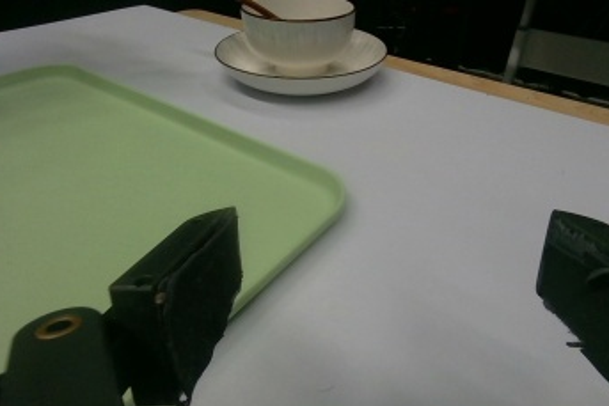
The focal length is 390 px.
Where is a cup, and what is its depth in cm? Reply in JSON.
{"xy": [297, 41], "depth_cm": 35.4}
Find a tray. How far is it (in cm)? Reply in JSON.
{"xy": [102, 163], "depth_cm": 28.5}
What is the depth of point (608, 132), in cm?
35.3
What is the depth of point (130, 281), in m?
0.062
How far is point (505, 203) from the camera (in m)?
0.268
